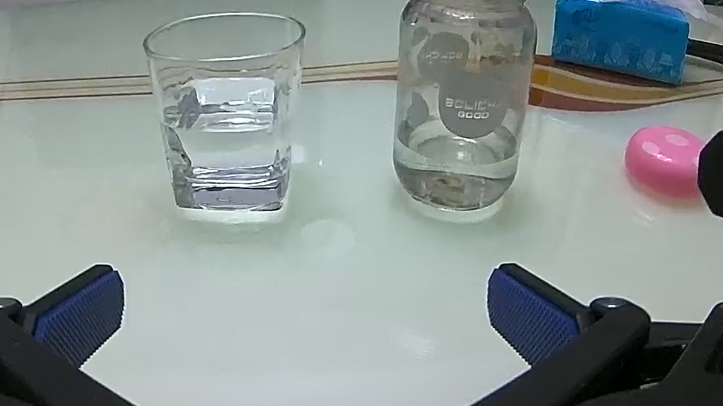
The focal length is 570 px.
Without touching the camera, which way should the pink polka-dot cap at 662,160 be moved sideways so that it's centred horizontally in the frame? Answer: Left
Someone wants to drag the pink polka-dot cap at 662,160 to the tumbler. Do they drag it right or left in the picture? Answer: Left
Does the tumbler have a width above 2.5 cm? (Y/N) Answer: Y
